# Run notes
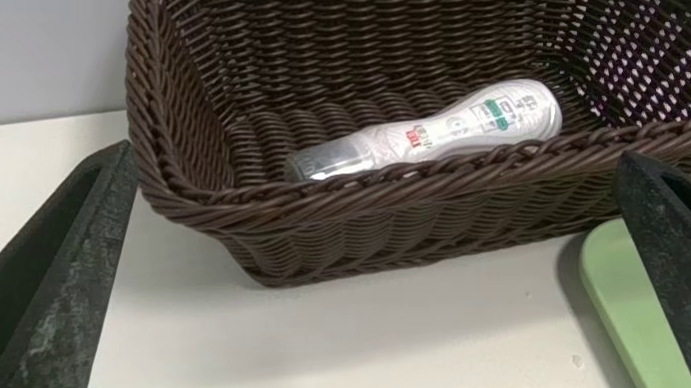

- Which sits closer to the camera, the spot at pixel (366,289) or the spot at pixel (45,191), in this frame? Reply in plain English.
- In the depth comparison of the spot at pixel (366,289) and the spot at pixel (45,191), the closer one is the spot at pixel (366,289).
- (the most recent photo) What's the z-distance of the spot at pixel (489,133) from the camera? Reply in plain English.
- The camera sees the spot at pixel (489,133) at a depth of 34.3 cm.
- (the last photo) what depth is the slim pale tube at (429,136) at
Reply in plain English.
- The camera sees the slim pale tube at (429,136) at a depth of 33.3 cm.
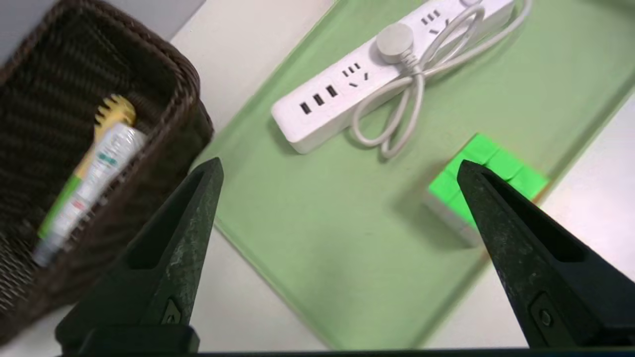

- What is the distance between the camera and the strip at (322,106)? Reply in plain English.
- The z-distance from the camera to the strip at (322,106) is 28.8 cm.
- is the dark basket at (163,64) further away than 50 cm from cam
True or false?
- false
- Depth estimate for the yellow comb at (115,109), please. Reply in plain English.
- Along the camera's viewing axis, the yellow comb at (115,109) is 35.9 cm out.
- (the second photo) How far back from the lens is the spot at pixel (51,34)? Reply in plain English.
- The spot at pixel (51,34) appears at a camera distance of 30.3 cm.
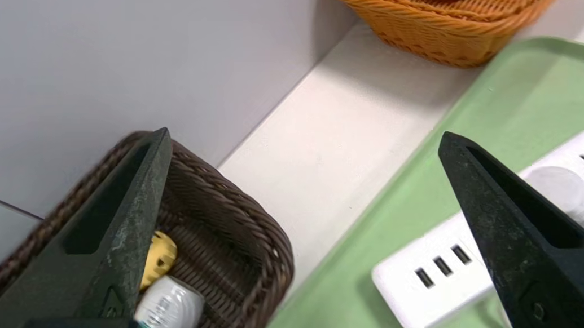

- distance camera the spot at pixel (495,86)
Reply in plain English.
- The spot at pixel (495,86) has a depth from the camera of 32.7 cm.
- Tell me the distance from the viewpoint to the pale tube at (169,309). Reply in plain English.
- In this image, the depth of the pale tube at (169,309) is roughly 27.1 cm.
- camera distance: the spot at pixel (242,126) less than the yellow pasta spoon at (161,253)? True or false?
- false
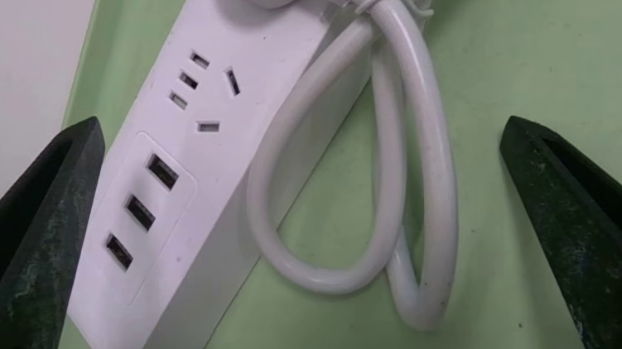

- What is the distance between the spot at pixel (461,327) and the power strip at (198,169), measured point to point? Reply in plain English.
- The real-world distance between the spot at pixel (461,327) and the power strip at (198,169) is approximately 7.7 cm.
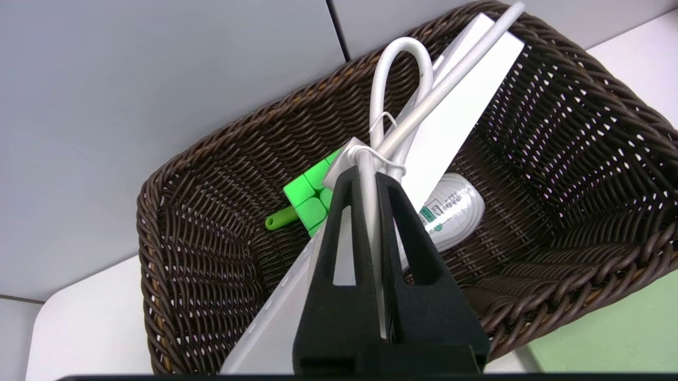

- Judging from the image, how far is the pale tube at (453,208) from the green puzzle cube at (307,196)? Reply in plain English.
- The actual distance between the pale tube at (453,208) and the green puzzle cube at (307,196) is close to 9.9 cm.
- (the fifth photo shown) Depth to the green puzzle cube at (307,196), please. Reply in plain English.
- Looking through the camera, the green puzzle cube at (307,196) is about 23.4 cm away.
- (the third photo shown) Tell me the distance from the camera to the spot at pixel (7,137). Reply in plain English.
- The spot at pixel (7,137) appears at a camera distance of 24.2 cm.
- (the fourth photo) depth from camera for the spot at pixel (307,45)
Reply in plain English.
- From where the picture was taken, the spot at pixel (307,45) is about 12.8 cm away.
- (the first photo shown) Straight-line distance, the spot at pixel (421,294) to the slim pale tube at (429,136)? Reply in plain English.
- As the crow flies, the spot at pixel (421,294) to the slim pale tube at (429,136) is 8.0 cm.
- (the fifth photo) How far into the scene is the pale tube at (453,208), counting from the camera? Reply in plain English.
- Measured from the camera, the pale tube at (453,208) is 23.0 cm away.
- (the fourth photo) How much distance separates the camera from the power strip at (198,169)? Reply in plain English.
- The power strip at (198,169) lies at roughly 14.1 cm from the camera.
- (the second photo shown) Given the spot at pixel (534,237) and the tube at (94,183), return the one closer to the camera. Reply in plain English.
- Comparing the spot at pixel (534,237) with the tube at (94,183), the nearer to the camera is the spot at pixel (534,237).
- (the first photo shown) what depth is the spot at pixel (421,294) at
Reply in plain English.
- By my estimate, the spot at pixel (421,294) is 32.7 cm from the camera.
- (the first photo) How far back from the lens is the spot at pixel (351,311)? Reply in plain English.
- The spot at pixel (351,311) sits 32.3 cm from the camera.
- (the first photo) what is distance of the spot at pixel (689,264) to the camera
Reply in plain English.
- Along the camera's viewing axis, the spot at pixel (689,264) is 9.9 cm out.
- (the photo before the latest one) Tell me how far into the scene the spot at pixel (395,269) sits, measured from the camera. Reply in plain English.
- By my estimate, the spot at pixel (395,269) is 13.8 cm from the camera.
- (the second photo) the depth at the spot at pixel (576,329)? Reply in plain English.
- The range from the camera to the spot at pixel (576,329) is 6.6 cm.
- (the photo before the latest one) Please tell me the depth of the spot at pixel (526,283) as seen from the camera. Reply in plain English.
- The z-distance from the camera to the spot at pixel (526,283) is 12.9 cm.
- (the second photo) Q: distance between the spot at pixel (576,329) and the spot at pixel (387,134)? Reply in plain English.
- Taking depth into account, the spot at pixel (576,329) and the spot at pixel (387,134) are 23.2 cm apart.
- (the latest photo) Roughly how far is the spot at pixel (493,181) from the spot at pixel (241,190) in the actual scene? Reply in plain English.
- Between the spot at pixel (493,181) and the spot at pixel (241,190), the distance is 20.6 cm.
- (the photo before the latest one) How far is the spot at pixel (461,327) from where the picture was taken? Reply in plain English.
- The camera's distance to the spot at pixel (461,327) comes out to 13.5 cm.
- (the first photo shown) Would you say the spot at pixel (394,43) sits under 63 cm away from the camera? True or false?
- true
